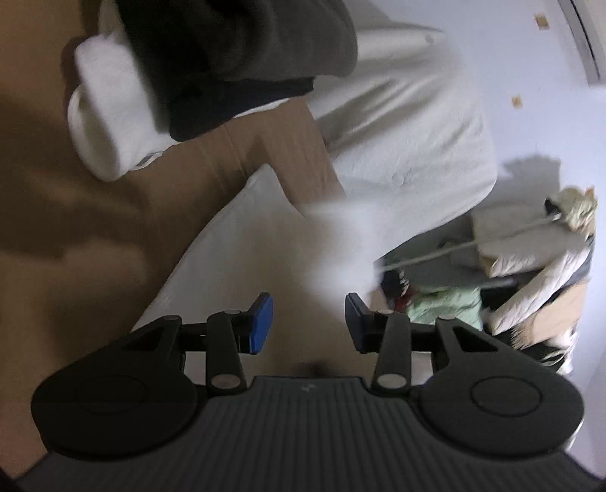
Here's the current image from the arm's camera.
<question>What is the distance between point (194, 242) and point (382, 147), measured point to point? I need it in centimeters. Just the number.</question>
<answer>76.5</answer>
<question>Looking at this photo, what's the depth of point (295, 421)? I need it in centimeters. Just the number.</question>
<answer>5.3</answer>
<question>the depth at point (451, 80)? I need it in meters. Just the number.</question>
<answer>0.774</answer>
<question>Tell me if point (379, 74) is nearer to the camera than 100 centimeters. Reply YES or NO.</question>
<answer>YES</answer>
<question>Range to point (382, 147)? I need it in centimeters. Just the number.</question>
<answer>81.2</answer>
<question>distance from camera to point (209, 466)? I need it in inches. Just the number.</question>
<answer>1.5</answer>
